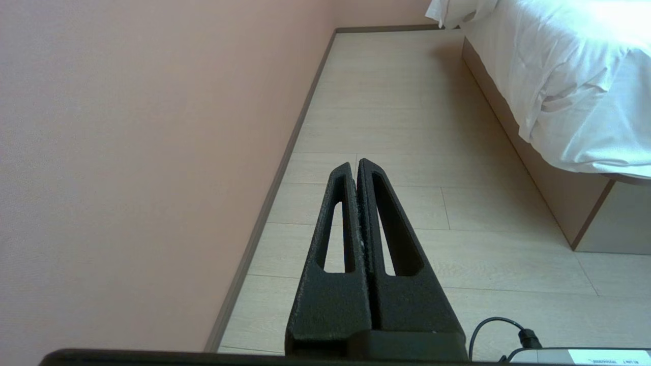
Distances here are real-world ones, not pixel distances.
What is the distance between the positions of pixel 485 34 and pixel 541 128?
557 mm

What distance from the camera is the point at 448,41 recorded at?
2.245m

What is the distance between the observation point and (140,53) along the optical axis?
19.01 inches

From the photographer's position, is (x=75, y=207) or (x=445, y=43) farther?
(x=445, y=43)

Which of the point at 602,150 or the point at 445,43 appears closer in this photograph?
the point at 602,150

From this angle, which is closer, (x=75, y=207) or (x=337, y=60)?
(x=75, y=207)

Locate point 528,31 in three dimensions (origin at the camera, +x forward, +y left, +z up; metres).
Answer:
(0.754, -0.465, 0.361)

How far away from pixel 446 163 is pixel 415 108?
0.451 meters

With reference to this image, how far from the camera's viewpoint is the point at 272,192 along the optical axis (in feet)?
3.591

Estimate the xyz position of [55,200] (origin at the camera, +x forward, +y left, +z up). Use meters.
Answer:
(0.363, 0.303, -0.014)

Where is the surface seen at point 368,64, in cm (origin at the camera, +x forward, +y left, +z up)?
(202.6, -25.8, 75.5)

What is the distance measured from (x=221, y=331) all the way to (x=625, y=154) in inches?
35.80

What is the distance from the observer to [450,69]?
73.92 inches

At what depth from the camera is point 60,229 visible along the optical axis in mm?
372

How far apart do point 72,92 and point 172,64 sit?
0.211 meters

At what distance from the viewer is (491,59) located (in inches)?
40.30

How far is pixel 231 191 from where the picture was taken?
0.810 meters

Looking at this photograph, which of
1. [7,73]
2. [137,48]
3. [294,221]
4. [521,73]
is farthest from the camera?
[294,221]

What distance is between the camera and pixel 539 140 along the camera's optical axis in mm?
710

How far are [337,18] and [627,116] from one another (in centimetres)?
236.2

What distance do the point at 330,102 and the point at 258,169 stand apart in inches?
31.40

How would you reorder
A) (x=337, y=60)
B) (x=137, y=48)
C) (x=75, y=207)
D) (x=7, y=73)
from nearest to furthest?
(x=7, y=73) < (x=75, y=207) < (x=137, y=48) < (x=337, y=60)

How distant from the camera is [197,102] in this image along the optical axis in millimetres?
644
